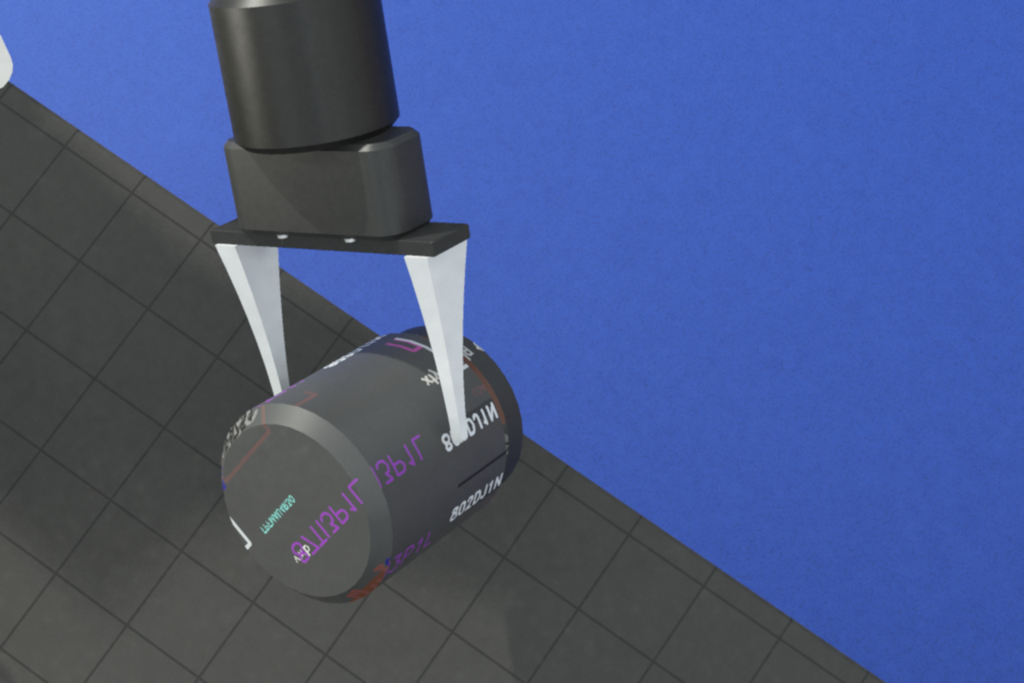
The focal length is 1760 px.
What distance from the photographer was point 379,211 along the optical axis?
0.655 m

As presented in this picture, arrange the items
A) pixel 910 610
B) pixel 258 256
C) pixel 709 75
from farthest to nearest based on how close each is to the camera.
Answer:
pixel 709 75, pixel 910 610, pixel 258 256

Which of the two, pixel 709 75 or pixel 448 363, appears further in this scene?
pixel 709 75

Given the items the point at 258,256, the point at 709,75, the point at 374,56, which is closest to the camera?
the point at 374,56

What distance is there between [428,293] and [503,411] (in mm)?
86

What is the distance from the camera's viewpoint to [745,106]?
5.460 ft

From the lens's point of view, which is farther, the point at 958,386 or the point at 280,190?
the point at 958,386

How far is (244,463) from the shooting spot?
0.689 metres

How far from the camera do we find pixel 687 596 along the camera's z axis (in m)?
0.819

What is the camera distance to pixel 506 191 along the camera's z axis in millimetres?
1649

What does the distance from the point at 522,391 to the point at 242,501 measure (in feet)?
3.010

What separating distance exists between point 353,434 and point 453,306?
2.43 inches

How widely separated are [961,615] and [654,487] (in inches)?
11.54

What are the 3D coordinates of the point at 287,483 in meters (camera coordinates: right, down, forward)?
(-0.087, 0.055, 0.680)

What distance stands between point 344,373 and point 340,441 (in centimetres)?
4.4

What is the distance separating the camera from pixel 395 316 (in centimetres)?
162.4

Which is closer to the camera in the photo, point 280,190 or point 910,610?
point 280,190

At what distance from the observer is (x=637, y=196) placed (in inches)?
64.82

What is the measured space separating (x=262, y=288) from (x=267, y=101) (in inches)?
4.05

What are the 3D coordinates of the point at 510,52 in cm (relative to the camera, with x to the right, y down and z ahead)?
(-0.2, -27.6, 167.9)

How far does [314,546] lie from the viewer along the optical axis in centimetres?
68.4

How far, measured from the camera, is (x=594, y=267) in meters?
1.632

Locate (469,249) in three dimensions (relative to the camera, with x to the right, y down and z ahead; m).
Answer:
(-0.040, -0.086, 1.637)
